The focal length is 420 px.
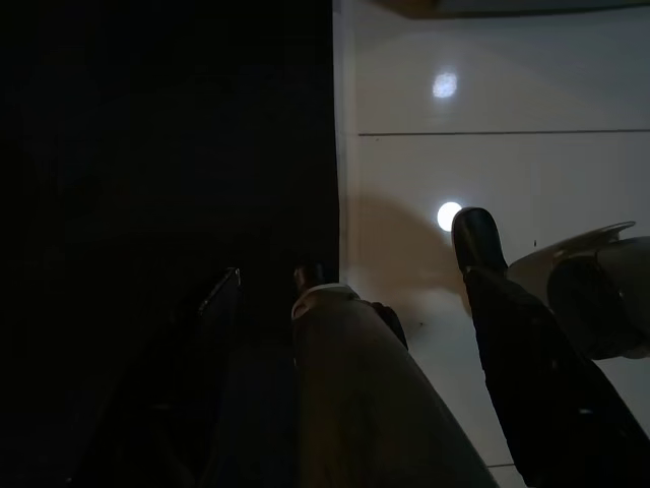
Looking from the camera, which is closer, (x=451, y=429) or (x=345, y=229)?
(x=451, y=429)

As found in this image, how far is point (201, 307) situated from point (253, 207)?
0.582 m

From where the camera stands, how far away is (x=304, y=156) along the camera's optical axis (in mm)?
649

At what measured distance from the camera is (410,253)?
684mm

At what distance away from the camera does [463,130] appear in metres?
0.665

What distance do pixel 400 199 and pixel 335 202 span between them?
0.112 m

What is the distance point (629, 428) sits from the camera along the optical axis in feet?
0.215

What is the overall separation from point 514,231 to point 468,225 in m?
0.098

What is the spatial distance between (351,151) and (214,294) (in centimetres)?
58.4

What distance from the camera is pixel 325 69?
63.8cm

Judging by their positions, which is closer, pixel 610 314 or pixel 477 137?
pixel 610 314

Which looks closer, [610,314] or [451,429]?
[451,429]

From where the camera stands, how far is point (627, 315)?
0.273 metres

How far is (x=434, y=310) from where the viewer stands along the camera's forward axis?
684 mm

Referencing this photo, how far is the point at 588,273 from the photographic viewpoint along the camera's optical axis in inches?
11.21

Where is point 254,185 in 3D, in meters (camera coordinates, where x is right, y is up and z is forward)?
(-0.120, 0.088, 0.654)

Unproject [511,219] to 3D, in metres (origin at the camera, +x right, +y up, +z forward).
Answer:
(0.306, 0.037, 0.693)

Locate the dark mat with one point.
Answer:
(153, 202)
